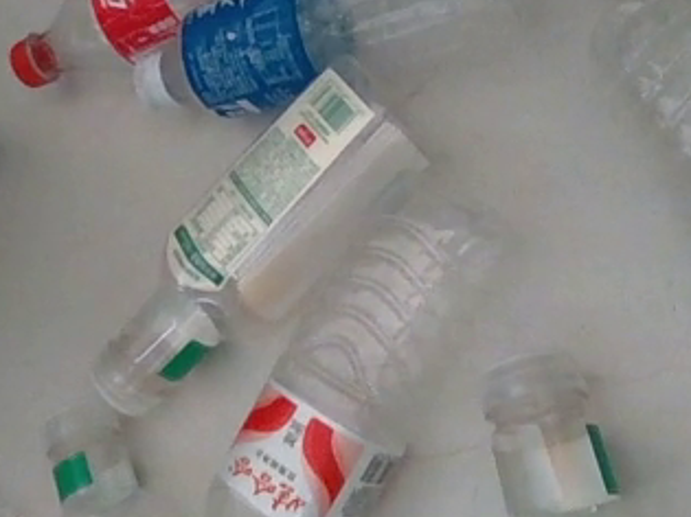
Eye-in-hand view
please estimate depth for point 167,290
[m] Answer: Approx. 0.413 meters.
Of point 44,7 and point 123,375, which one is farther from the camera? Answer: Point 44,7.
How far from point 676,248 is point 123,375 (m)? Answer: Approx. 0.259 meters.
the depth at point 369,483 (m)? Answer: Approx. 0.357 meters.
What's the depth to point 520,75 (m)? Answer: Approx. 0.418 meters.
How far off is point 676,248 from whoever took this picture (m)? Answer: Approx. 0.366 meters.
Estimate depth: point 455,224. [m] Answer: Approx. 0.356 meters.
